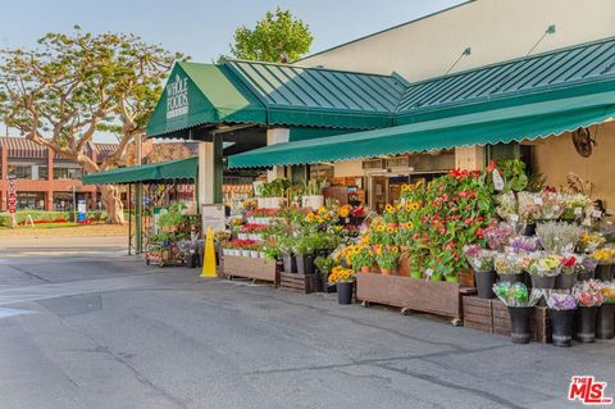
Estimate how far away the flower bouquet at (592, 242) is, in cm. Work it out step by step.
Opposite edges: (577, 242), (606, 242)
Actual span ≈ 36.0 cm
Apparent span = 606 − 577 = 29 px
Focal length ≈ 700 px
Depth = focal length × actual span ÷ apparent span = 700 × 36.0 ÷ 29 = 869.0 cm
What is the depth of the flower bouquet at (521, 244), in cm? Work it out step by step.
Opposite edges: (507, 246), (539, 245)
Actual span ≈ 39.9 cm
Apparent span = √((539 − 507)² + (246 − 245)²) = 32 px
Depth = focal length × actual span ÷ apparent span = 700 × 39.9 ÷ 32 = 872.8 cm
